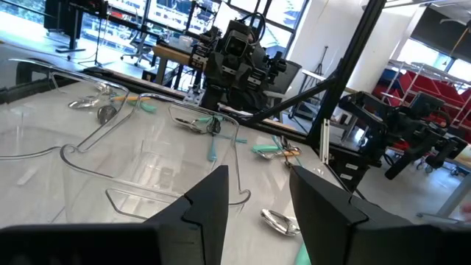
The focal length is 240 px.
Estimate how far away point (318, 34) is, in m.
4.235
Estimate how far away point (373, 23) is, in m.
0.655
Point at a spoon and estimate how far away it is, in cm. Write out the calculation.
Position in the image: (107, 111)
Endpoints: (98, 119), (113, 107)
Span in the image = √((113 − 98)² + (119 − 107)²) = 19 px
Actual span ≈ 3.9 cm
Depth = focal length × actual span / span in the image = 240 × 3.9 / 19 = 49.3 cm
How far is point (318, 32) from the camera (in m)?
4.228
